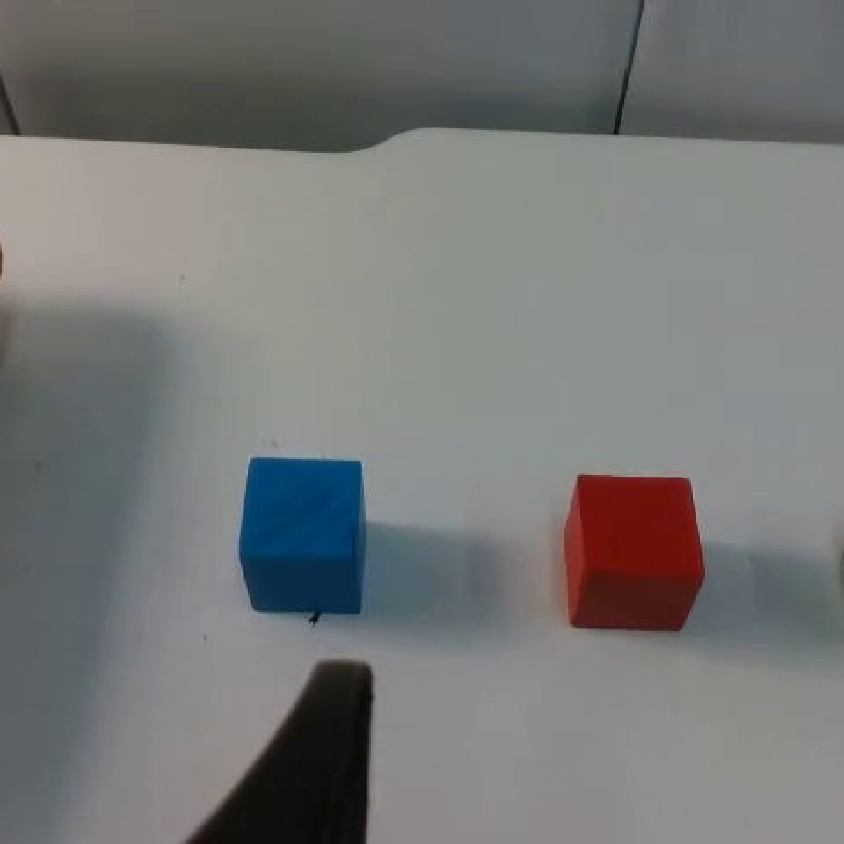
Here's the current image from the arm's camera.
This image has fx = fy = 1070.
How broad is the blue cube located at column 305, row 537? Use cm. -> About 4.9cm.
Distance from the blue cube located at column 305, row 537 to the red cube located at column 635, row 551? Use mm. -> It's about 129mm.
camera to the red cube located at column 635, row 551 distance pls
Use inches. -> It's 16.5in away.
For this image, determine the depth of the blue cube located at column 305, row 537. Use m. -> It's about 0.421m away.
